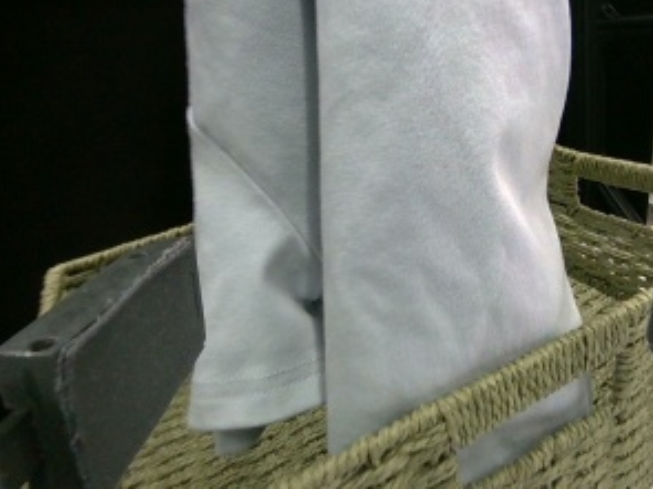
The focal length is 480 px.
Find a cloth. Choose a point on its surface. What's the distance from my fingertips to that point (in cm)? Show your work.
Where the fingertips would meet: at (422, 251), depth ~ 11.2 cm
Cloth: at (379, 65), depth ~ 15.0 cm
Forward = object depth - fingertip depth = 15.0 - 11.2 = 3.8 cm
Right of the fingertips ~ -1.0 cm
Down from the fingertips ~ -5.6 cm
Distance = sqrt(forward**2 + right**2 + down**2) = sqrt(3.8**2 + (-1.0)**2 + (-5.6)**2) = 6.8 cm
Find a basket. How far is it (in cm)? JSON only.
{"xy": [649, 425], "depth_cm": 21.5}
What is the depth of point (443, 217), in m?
0.162
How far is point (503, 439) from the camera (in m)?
0.178
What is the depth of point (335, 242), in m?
0.165
